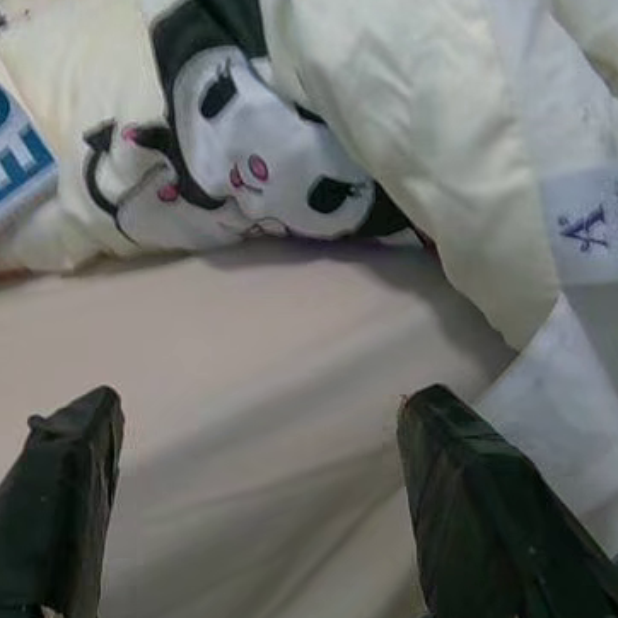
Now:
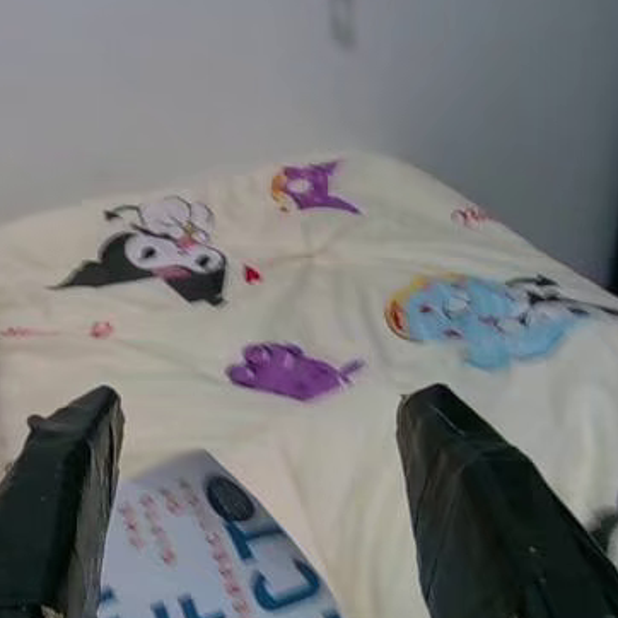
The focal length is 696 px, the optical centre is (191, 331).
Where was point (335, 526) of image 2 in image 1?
[41, 78]
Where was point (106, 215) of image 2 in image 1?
out of view
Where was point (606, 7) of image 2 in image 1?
out of view
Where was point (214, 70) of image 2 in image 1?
out of view
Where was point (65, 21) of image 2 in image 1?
out of view
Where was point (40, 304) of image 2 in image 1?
out of view
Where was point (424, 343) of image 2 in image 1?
hidden
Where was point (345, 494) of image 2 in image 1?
[54, 53]
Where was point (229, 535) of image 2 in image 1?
out of view
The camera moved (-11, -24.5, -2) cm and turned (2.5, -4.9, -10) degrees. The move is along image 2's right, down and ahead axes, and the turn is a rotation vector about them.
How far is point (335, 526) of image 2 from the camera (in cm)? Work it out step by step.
In image 1: (41, 78)
Lens distortion: small
With the camera's turn undone = (41, 78) rotated by (-2.5, 4.9, 10) degrees = (146, 98)
Disparity in y = 98 - 526 = -428 px
Pixels from centre = 98 - 331 = -233 px
Depth = (focal length * move down - pixels from centre * move ahead) / disparity = (696 * (-24.5) - (-233) * (-2)) / (-428) = (-17052 - 466) / (-428) = -17518 / (-428) = 40.9 cm
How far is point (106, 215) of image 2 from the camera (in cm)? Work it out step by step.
In image 1: out of view, so can't triangulate
Estimated depth ≈ 86.3 cm
